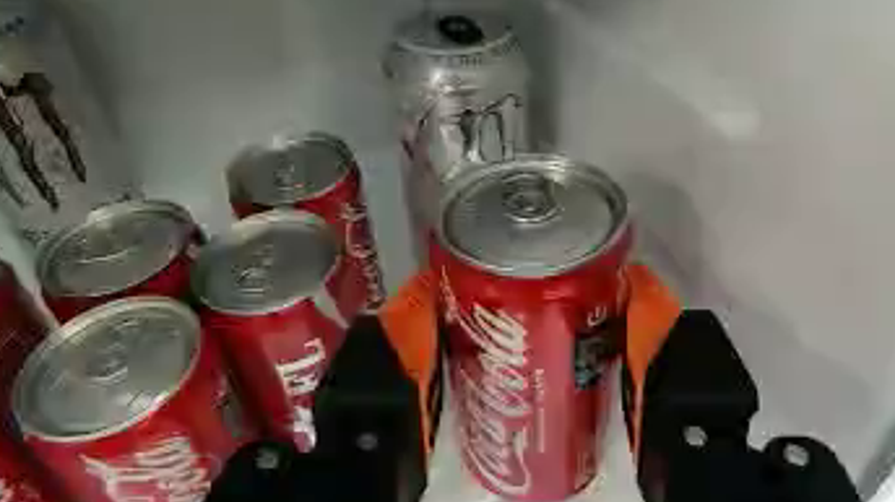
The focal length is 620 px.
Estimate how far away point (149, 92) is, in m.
0.365
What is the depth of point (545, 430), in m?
0.162
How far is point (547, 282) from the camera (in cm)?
13.6
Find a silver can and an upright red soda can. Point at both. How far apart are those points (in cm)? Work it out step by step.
Silver can: at (456, 92), depth ≈ 25.8 cm
Upright red soda can: at (524, 404), depth ≈ 15.7 cm
Gap across the image ≈ 9.8 cm
Depth gap = 25.8 - 15.7 = 10.1 cm
Distance = √(gap across the image² + depth gap²) = √(9.8² + 10.1²) = 14.1 cm
